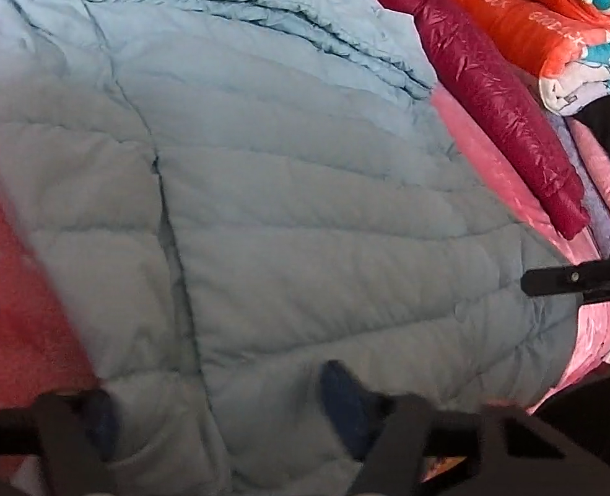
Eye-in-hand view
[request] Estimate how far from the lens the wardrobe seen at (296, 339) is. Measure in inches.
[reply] no wardrobe in this image
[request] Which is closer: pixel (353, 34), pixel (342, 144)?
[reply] pixel (342, 144)
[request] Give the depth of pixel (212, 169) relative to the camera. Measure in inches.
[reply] 7.2 inches
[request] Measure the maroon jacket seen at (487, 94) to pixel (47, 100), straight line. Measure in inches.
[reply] 23.7 inches
